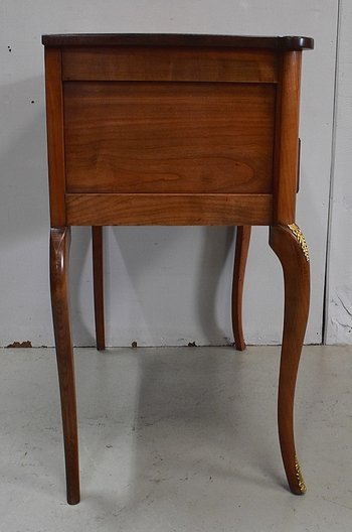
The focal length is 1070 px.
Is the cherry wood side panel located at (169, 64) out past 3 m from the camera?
No.

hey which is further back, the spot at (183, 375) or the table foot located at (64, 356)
The spot at (183, 375).

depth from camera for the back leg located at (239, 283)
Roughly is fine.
2.6 m.

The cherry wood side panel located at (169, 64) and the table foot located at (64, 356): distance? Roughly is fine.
0.5 m.

